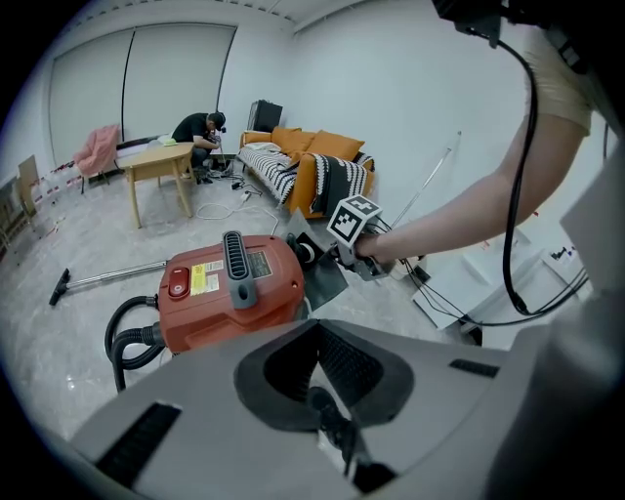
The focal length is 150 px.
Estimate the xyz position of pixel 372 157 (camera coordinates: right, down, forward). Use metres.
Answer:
(0.472, -0.742, 1.050)

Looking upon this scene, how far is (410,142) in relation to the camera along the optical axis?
0.847m

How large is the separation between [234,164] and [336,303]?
2463mm

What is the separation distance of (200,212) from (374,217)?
1258mm

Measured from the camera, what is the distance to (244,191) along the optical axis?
55.06 inches

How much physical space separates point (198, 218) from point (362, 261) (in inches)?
46.38

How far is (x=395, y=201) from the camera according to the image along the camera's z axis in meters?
1.085

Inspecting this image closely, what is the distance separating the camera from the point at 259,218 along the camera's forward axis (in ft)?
3.658

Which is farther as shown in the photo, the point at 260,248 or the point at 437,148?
the point at 437,148

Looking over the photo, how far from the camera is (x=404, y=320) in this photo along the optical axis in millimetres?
747

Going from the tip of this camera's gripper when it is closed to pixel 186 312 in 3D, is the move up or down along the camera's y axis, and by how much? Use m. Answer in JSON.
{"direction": "down", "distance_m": 0.035}

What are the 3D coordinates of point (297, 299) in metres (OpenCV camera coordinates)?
(-0.028, 0.083, 0.235)

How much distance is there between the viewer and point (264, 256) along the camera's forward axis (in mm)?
260

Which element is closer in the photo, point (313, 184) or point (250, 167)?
point (313, 184)

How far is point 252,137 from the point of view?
149.9cm

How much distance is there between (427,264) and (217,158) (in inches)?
105.88

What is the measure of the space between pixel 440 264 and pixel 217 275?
1.279 metres

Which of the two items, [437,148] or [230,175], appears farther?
[230,175]

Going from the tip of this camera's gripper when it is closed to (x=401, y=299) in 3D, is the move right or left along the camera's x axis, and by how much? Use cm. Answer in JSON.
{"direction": "right", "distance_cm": 57.2}

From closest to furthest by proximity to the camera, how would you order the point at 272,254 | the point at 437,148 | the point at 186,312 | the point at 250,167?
1. the point at 186,312
2. the point at 272,254
3. the point at 437,148
4. the point at 250,167

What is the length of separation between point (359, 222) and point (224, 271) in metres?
0.240

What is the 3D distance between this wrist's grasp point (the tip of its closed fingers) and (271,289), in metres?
0.133

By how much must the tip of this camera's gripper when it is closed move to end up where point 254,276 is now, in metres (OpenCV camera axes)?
(-0.103, -0.009, 0.114)

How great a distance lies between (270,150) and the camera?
1464 millimetres

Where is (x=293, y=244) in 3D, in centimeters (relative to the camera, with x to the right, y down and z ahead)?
(-4.8, -0.9, 33.8)

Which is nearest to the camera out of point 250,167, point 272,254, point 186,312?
point 186,312

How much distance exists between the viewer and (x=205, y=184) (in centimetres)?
135.0
